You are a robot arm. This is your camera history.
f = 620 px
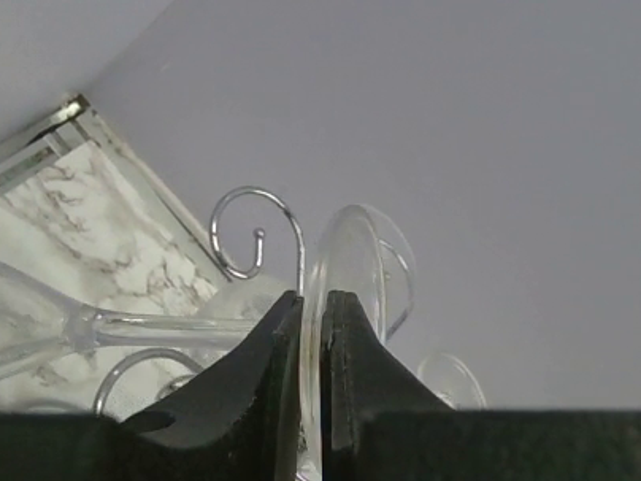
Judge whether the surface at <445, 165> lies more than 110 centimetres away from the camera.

No.

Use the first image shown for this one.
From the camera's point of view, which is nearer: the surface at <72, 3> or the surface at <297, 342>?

The surface at <297, 342>.

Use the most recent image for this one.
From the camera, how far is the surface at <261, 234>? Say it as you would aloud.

Sixty-nine centimetres.

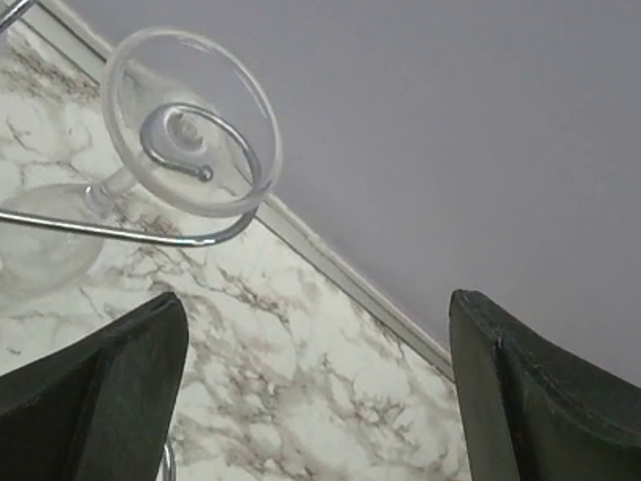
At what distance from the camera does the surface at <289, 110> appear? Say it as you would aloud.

Fifty-seven centimetres.

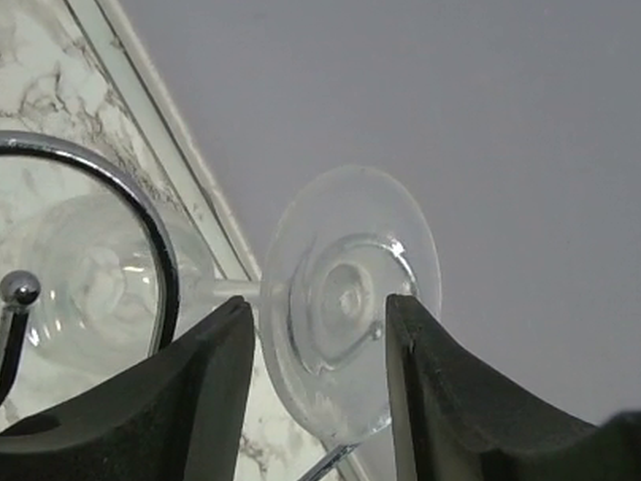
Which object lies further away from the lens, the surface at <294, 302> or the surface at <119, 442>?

The surface at <294, 302>.

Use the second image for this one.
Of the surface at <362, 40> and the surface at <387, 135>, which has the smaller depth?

The surface at <362, 40>.

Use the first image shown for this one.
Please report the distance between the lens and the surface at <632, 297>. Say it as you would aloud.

Fifty-seven centimetres.

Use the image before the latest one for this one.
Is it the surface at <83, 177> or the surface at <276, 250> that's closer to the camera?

The surface at <83, 177>.

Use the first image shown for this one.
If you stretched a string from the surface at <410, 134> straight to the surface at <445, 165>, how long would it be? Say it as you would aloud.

Four centimetres.

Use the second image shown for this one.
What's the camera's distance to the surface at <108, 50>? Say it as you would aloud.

Fifty-eight centimetres.

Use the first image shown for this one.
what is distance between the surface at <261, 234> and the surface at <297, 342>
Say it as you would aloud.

Fifty-eight centimetres.

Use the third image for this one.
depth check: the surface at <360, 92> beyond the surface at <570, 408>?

No.

